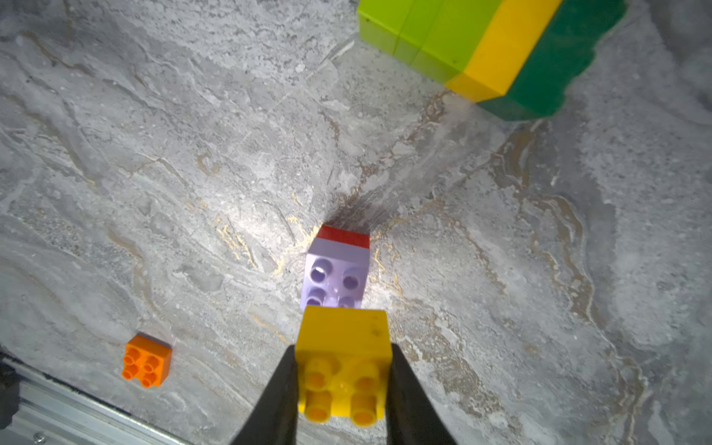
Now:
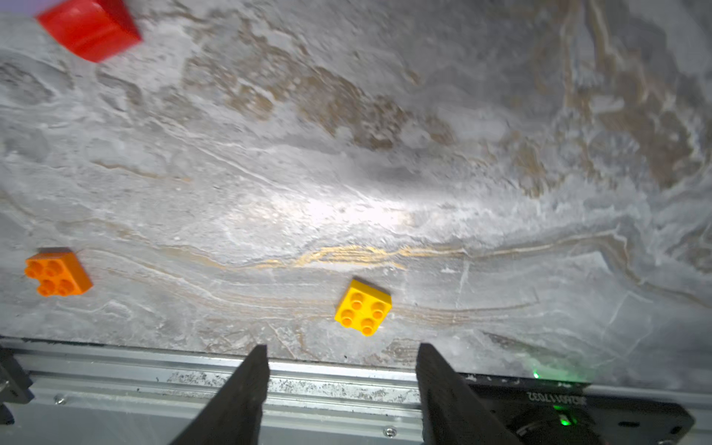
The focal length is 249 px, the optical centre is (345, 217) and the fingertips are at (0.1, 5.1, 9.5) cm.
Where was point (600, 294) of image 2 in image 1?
out of view
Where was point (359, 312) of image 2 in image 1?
out of view
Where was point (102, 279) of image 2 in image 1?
[180, 377]
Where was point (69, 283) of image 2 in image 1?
[155, 376]
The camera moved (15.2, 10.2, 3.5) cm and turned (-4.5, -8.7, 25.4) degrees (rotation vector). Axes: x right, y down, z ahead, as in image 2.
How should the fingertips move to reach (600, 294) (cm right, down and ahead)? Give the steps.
Match in image 1: out of view, so can't triangulate
Depth ~ 16.9 cm
Right of the camera ~ 17.4 cm
Down from the camera ~ 4.9 cm
From the fingertips = (right, down, depth) - fingertips = (17.4, 4.9, 16.9) - (0.1, 5.1, 9.5) = (17.3, -0.2, 7.4) cm
Between the fingers? no
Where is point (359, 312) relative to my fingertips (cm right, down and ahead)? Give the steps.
Match in image 1: out of view, so can't triangulate
Depth ~ 17.8 cm
Right of the camera ~ 1.0 cm
Down from the camera ~ 6.3 cm
From the fingertips = (right, down, depth) - fingertips = (1.0, 6.3, 17.8) - (0.1, 5.1, 9.5) = (0.9, 1.2, 8.3) cm
Between the fingers? no
